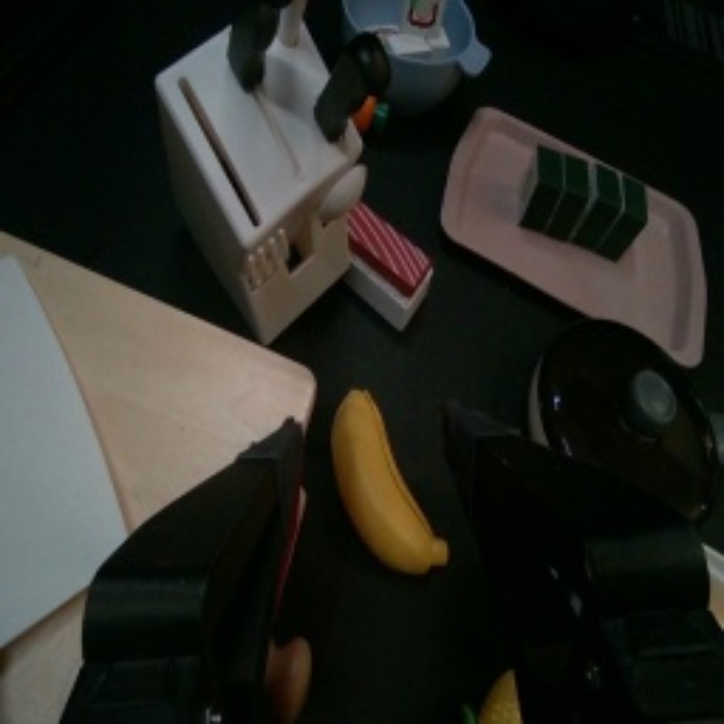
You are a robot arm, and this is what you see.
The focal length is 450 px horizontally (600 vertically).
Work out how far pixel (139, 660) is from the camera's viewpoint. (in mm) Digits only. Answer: 68
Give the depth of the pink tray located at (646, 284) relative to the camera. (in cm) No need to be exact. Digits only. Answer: 38
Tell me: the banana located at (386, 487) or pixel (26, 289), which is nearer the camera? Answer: pixel (26, 289)
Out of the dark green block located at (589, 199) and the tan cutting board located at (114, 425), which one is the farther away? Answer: dark green block
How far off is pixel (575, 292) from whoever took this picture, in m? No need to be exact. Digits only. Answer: 0.36
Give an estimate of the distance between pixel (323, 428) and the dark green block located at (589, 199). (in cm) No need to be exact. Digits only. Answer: 25
